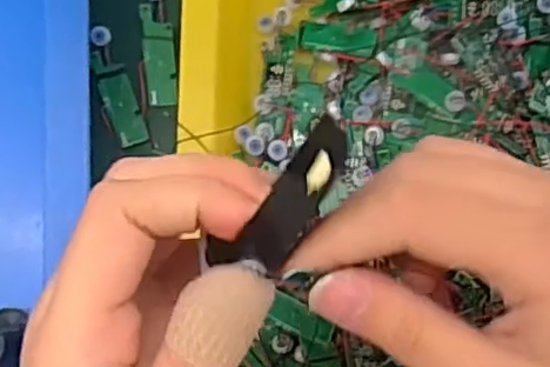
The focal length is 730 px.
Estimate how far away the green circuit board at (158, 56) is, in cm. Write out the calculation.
Opposite edges: (152, 5), (157, 107)
True size ≈ 4.4 cm
Size in the image = √((157 − 152)² + (107 − 5)²) = 102 px
Distance from the camera = focal length × true size ÷ size in the image = 730 × 4.4 ÷ 102 = 31.5 cm
